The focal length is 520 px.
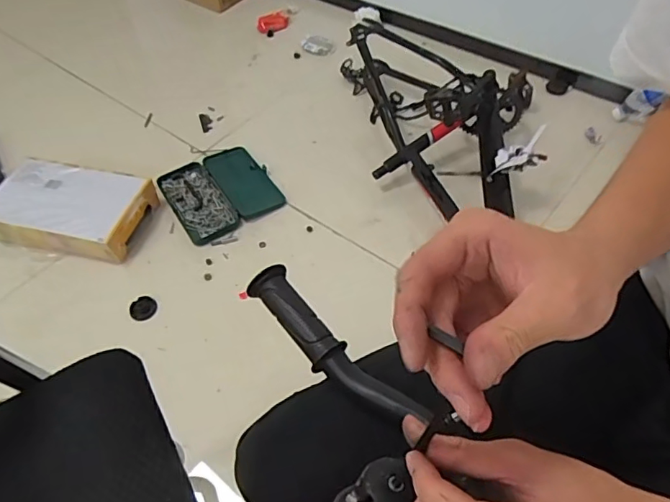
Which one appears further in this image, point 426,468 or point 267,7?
point 267,7

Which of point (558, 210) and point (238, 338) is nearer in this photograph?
point (238, 338)

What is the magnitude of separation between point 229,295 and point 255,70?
815 millimetres

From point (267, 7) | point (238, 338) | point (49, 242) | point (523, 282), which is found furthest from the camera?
point (267, 7)

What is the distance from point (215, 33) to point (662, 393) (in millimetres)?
1657

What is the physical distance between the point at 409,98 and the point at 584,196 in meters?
0.53

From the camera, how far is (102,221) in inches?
44.04

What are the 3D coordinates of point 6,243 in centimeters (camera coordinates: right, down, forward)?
(-74.4, -1.7, 114.1)

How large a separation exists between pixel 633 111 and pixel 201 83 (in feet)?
3.78

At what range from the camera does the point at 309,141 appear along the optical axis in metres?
1.36

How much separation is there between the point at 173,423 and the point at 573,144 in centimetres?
112.5

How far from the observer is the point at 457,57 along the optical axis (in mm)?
1532

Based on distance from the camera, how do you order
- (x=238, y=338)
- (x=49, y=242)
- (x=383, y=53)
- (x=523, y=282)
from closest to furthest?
(x=523, y=282) → (x=238, y=338) → (x=49, y=242) → (x=383, y=53)

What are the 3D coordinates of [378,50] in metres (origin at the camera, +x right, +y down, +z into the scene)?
(0.115, -0.532, 1.379)

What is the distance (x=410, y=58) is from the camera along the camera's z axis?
4.607 ft

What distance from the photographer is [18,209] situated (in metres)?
1.07

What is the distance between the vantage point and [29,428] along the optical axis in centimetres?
43.9

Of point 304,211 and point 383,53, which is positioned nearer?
point 304,211

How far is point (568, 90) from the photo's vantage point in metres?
1.43

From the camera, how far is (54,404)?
45.5 centimetres

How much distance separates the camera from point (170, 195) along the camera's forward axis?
1218 millimetres

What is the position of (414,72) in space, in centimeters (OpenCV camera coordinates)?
(21.8, -48.8, 142.8)

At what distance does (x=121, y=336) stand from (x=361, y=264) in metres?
0.51
